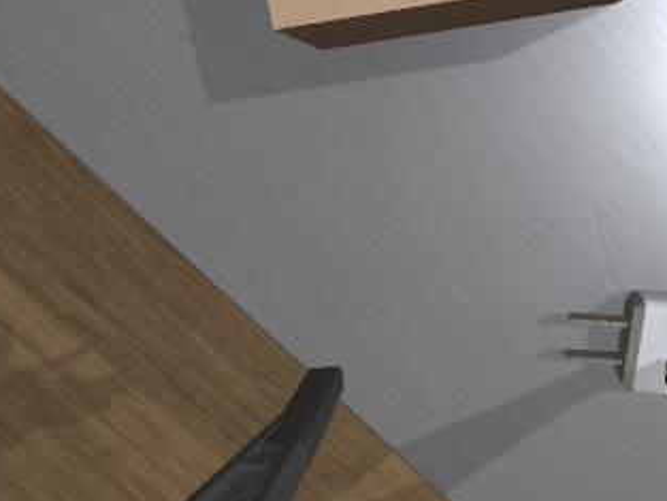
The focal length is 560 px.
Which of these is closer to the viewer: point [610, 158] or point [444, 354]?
Point [610, 158]
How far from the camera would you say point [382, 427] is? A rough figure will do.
0.20 meters
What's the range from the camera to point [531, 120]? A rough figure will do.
0.16 meters
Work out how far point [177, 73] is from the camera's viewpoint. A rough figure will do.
0.19 meters
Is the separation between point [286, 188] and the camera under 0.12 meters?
No
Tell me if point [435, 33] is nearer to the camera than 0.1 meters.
No
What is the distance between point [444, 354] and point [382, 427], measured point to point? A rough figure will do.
0.04 meters
